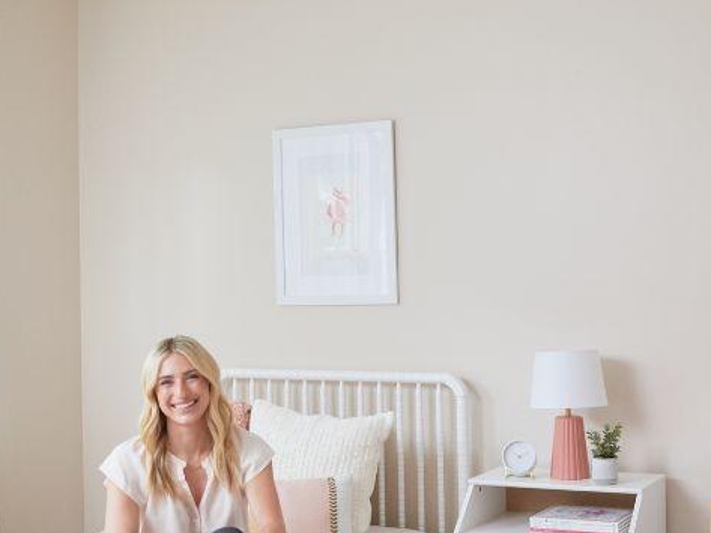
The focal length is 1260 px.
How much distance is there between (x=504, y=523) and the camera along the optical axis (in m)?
3.97

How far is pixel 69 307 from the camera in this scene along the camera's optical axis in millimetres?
4964

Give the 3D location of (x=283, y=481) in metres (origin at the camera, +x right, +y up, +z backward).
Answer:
(-0.22, -0.65, -3.86)

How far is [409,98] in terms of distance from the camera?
4305 millimetres

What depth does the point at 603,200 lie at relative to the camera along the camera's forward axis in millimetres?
3960

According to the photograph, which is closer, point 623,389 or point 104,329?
point 623,389

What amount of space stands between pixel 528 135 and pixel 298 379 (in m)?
1.19

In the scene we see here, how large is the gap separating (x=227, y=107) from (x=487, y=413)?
4.92 ft

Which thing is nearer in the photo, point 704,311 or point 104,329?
point 704,311

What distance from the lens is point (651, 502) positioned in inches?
146

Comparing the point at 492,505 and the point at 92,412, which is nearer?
the point at 492,505

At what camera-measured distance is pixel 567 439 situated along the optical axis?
380cm

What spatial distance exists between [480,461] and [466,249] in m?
0.71

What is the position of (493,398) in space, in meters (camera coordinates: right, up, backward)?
(0.46, -0.44, -4.15)

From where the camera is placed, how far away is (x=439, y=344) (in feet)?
14.0

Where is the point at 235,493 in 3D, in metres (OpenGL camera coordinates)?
(-0.30, -0.57, -3.23)

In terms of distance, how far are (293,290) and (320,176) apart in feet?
1.38

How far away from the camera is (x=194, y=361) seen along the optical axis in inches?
126

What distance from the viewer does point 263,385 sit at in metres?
4.59

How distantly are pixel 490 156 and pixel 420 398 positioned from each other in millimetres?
851

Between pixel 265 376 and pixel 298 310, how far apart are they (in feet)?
0.86
